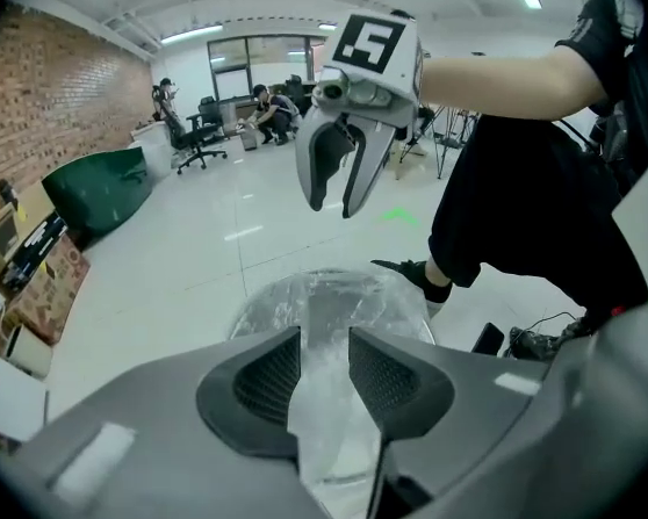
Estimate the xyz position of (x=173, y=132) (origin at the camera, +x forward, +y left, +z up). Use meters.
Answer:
(1.425, 1.864, 1.520)

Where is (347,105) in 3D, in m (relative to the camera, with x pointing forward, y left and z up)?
(0.132, -0.023, 0.148)

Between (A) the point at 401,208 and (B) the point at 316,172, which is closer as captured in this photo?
(B) the point at 316,172

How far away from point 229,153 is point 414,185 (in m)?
2.460

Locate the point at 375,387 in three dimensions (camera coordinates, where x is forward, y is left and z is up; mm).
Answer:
(87, -29, -73)

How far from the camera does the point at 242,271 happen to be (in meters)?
0.640

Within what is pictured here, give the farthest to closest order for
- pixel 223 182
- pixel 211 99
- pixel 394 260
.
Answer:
pixel 211 99
pixel 223 182
pixel 394 260

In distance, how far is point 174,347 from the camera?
427 mm

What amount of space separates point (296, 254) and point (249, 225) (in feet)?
1.129

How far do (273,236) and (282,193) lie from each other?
0.443m

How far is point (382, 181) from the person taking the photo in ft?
3.852

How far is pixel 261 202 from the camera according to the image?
99.6cm

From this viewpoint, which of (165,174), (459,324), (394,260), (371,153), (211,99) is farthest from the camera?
(211,99)

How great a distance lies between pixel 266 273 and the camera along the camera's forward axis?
2.063 feet

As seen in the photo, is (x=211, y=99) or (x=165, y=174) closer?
(x=165, y=174)

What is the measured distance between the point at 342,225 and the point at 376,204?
0.295 metres

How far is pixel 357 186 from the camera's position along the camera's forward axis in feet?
0.530

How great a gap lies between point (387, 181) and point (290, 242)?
0.902 metres

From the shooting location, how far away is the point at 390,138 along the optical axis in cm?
14.0

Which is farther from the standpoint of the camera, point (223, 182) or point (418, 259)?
point (223, 182)

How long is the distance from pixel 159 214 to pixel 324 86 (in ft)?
5.070

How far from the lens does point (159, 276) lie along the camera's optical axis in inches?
24.22

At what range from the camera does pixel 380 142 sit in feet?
0.470
